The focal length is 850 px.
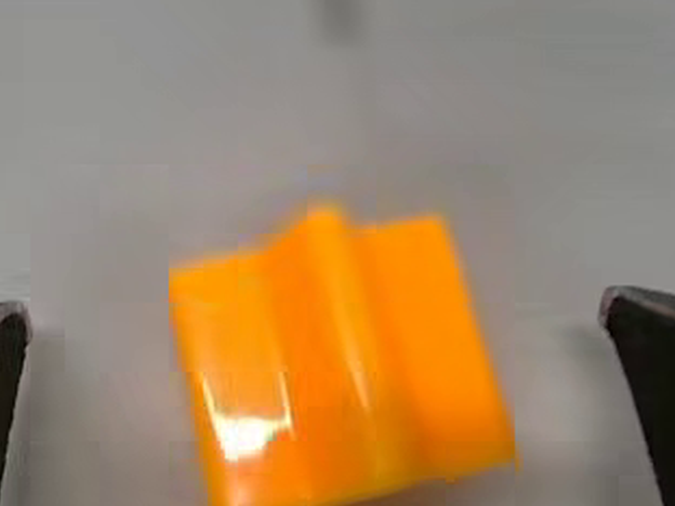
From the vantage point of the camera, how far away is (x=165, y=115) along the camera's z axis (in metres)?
0.118

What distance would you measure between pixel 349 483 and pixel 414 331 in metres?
0.018

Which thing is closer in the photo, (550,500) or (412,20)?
(550,500)

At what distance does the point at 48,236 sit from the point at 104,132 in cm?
1.7

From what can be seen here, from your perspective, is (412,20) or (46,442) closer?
(46,442)

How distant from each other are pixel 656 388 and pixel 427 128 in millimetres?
48

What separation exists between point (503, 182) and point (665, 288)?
25 mm

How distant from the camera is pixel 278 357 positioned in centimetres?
9.0

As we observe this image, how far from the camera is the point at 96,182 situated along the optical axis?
11.3 cm

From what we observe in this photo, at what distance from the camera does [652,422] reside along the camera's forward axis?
0.313 feet

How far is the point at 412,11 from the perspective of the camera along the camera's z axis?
0.129m

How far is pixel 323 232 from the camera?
89 mm

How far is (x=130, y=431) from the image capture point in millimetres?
100

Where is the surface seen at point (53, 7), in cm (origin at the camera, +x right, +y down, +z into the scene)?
(-4.3, -3.7, 12.2)

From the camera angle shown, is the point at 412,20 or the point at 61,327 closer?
the point at 61,327

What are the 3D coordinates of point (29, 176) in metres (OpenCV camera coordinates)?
(-0.043, -0.011, 0.112)

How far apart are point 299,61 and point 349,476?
0.213ft

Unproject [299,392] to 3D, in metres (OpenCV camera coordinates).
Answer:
(-0.004, 0.015, 0.088)

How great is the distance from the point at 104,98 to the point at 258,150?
0.024 meters

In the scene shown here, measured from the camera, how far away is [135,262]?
0.109 meters

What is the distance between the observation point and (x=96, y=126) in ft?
0.382
